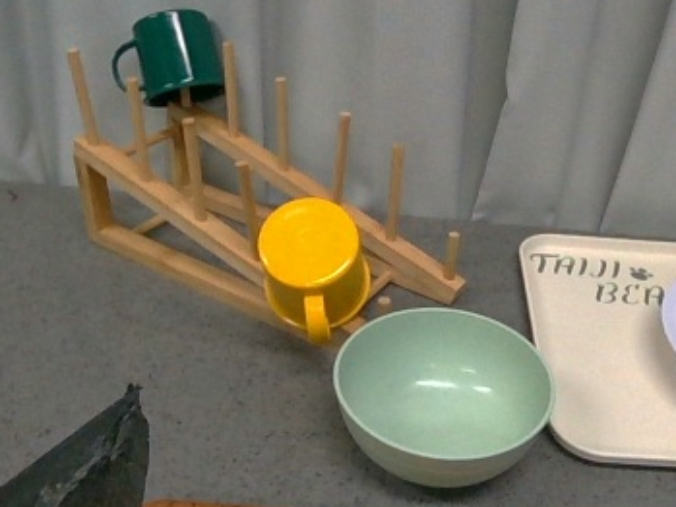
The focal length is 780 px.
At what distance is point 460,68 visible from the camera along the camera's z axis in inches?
26.37

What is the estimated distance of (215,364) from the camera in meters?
0.564

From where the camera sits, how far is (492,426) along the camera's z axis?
50.0cm

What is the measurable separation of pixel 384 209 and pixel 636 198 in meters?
0.238

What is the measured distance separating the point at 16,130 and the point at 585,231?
568 mm

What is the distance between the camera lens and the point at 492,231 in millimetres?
742

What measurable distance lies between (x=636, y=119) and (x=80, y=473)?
68.2 cm

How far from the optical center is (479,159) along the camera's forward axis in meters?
0.728

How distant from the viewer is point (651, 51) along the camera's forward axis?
0.653 m

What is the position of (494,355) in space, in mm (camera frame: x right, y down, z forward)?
(108, 70, 523)

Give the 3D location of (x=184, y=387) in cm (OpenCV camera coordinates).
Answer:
(-10.6, 9.4, 54.3)

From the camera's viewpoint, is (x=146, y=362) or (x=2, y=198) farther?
(x=2, y=198)

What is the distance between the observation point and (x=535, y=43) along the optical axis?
64.2 cm

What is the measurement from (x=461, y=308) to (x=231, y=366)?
19.4cm

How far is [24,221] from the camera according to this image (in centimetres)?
74.0

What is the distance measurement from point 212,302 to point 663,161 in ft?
1.373

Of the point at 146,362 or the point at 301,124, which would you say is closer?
the point at 146,362

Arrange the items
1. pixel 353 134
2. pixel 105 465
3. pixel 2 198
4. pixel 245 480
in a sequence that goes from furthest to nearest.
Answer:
1. pixel 2 198
2. pixel 353 134
3. pixel 245 480
4. pixel 105 465

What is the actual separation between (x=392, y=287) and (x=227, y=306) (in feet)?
0.447

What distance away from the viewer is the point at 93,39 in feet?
2.361

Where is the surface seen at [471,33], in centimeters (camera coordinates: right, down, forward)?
(11.5, -18.7, 66.1)

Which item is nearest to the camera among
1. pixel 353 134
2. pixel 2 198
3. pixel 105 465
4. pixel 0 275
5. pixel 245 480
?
pixel 105 465

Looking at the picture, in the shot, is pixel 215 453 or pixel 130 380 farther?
pixel 130 380
